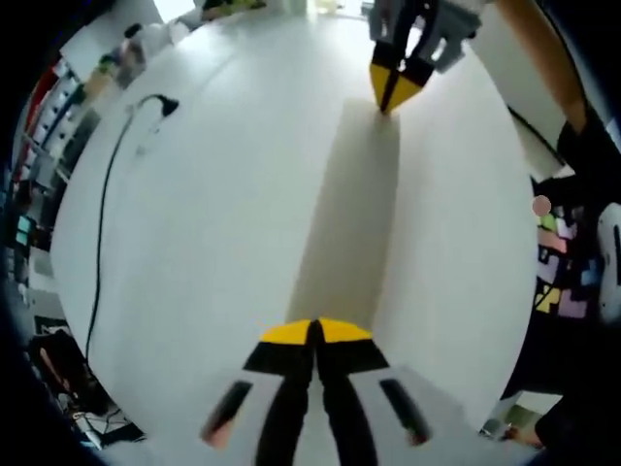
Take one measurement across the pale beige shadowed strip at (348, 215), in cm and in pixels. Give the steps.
Physical span ≈ 6.5 cm
Edge pixels: (315, 207), (391, 227)
Span in pixels = √((391 - 315)² + (227 - 207)²) = 79 px
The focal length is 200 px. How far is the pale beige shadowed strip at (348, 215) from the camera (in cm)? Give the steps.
Distance from the camera = focal length × physical span / span in pixels = 200 × 6.5 / 79 = 16.5 cm
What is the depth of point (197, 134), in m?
0.210
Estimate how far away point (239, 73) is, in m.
0.250
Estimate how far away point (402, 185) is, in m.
0.172
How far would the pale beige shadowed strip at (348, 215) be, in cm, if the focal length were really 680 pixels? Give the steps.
Distance from the camera = focal length × physical span / span in pixels = 680 × 6.5 / 79 = 55.9 cm
